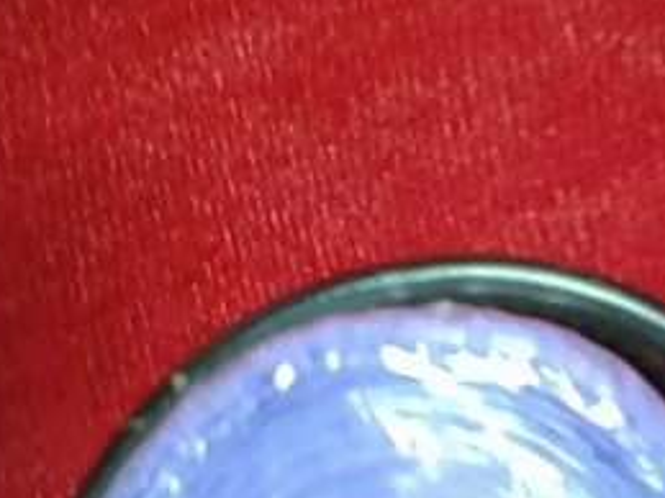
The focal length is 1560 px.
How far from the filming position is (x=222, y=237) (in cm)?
25.9

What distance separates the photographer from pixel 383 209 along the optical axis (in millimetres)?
257

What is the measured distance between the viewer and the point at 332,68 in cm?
25.9

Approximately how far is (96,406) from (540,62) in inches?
3.59

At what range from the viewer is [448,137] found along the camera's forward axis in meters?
0.256

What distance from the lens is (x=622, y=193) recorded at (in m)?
0.253

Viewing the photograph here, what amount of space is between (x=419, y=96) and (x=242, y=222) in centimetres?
3.6

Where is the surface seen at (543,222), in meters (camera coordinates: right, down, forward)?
(0.034, -0.004, 0.254)

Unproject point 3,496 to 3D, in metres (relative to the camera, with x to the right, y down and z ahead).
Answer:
(-0.052, 0.040, 0.259)

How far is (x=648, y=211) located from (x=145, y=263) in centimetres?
8.2

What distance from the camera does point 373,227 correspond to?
0.257 metres

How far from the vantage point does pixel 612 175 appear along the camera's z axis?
25.3 centimetres

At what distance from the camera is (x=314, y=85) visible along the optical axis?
0.259 metres

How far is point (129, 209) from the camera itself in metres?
0.260

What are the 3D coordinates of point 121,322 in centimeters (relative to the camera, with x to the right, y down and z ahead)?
(-3.4, 1.2, 25.9)

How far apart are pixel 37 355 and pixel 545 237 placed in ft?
0.277
